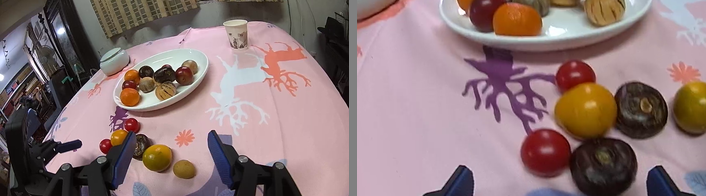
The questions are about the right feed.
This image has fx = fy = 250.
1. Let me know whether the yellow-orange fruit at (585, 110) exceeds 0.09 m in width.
nope
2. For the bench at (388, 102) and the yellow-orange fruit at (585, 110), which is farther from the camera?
bench
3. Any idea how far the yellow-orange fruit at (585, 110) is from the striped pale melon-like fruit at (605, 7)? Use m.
0.119
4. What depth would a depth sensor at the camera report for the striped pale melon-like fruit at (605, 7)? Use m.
0.223
